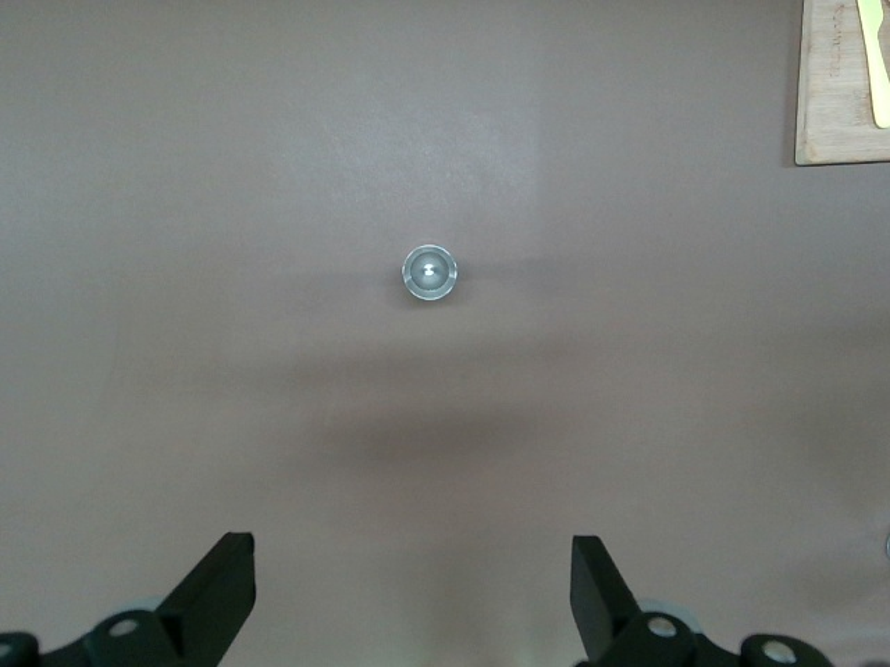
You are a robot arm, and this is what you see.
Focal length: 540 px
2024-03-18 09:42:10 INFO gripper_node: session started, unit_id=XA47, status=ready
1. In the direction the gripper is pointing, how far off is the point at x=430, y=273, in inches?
13 inches
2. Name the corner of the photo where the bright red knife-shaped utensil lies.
The knife-shaped utensil is in the top right corner, but it is pale yellow rather than bright red.
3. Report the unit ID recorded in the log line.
The unit ID recorded in the log line is XA47.
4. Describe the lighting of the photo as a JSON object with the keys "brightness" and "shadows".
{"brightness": "dim to moderate", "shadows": "soft"}
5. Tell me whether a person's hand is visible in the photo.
No, there is no person's hand in view.
